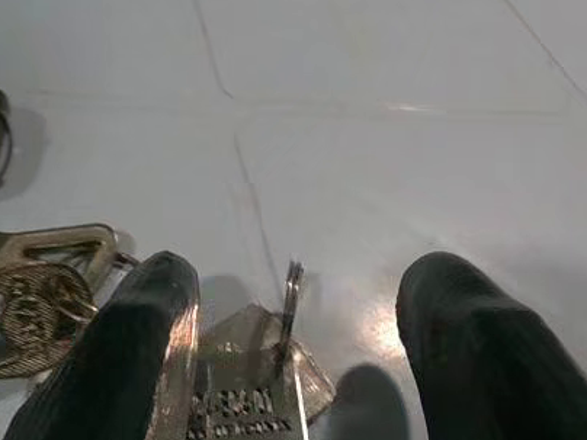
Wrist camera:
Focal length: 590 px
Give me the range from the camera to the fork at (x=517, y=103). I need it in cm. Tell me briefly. I can't tell, because I don't see any fork.
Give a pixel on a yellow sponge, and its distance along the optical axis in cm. I don't see any yellow sponge in this image.
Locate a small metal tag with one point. (x=247, y=391)
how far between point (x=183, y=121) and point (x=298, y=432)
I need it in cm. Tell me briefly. Straight line: 8.1 centimeters.
